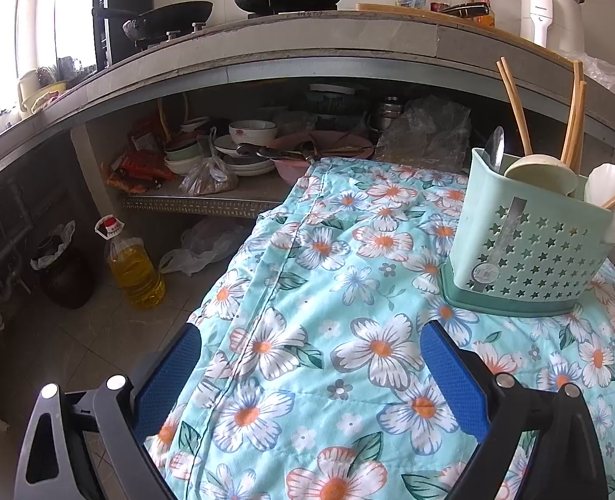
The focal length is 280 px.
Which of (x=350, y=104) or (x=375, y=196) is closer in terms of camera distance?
(x=375, y=196)

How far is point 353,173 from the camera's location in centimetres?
47.2

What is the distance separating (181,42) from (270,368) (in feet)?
1.805

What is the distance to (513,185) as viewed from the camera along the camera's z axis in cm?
14.9

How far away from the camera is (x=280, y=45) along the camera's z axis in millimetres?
348

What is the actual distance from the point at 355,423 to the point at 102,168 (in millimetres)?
968

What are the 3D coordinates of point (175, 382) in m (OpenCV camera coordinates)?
(-0.044, 0.044, 0.075)

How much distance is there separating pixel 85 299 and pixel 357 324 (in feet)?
3.889

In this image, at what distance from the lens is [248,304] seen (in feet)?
0.841

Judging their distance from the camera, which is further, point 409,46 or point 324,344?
point 409,46

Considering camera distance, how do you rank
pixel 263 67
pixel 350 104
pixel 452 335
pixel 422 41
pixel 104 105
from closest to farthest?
pixel 452 335, pixel 422 41, pixel 263 67, pixel 104 105, pixel 350 104

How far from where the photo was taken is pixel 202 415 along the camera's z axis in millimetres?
174

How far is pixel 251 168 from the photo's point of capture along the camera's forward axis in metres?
0.732

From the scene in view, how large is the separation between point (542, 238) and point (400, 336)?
0.485ft

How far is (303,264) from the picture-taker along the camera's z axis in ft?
0.964

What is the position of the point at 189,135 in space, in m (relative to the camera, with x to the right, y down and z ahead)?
(-0.421, -0.405, 0.855)

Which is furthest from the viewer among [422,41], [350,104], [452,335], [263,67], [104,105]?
[350,104]

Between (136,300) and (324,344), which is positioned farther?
(136,300)

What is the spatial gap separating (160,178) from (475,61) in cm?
90.9

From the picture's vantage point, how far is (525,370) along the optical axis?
172 millimetres

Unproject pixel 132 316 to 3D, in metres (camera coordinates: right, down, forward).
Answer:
(-0.647, 0.245, 0.843)

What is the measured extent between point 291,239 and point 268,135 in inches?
20.25

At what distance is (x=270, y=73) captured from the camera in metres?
0.424
